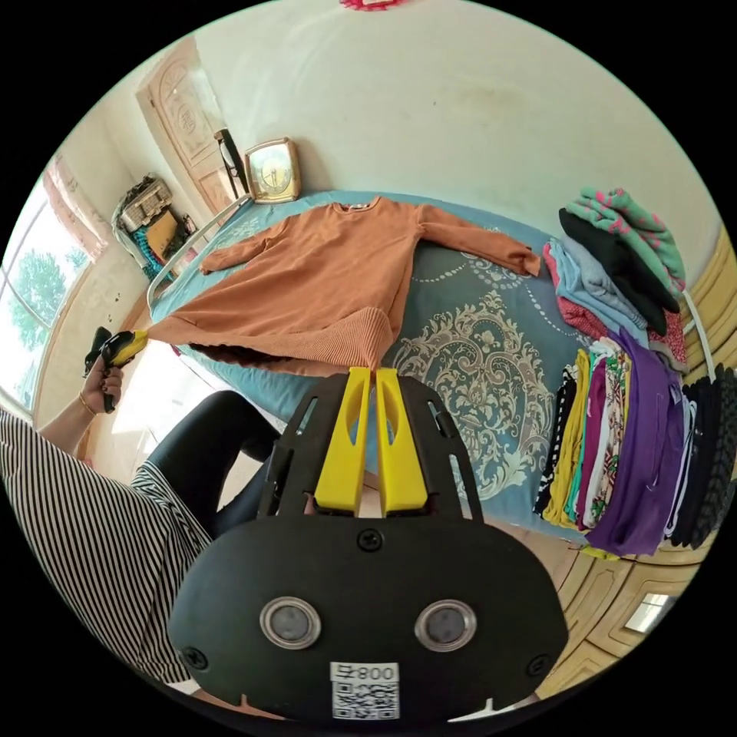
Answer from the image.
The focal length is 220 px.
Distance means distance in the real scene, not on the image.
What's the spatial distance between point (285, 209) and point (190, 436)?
1.313 meters
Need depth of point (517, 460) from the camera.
0.403 meters
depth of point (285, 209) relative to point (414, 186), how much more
0.176 meters
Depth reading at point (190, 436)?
0.430 meters
